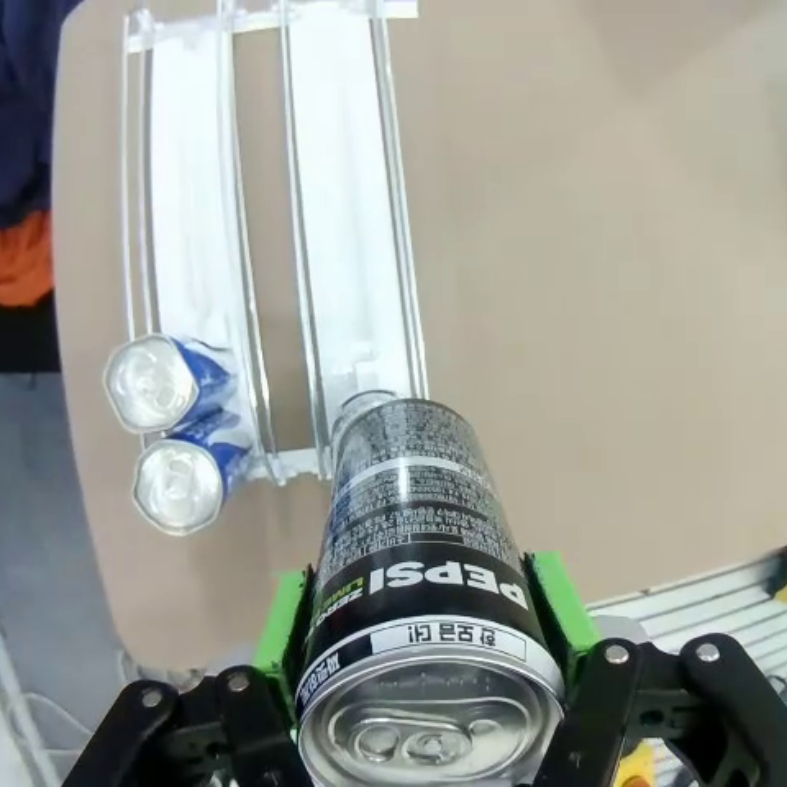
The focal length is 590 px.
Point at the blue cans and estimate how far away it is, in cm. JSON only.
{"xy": [154, 382], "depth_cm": 28.9}
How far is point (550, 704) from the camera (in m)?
0.101
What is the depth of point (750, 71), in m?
0.452
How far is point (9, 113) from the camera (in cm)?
64.5
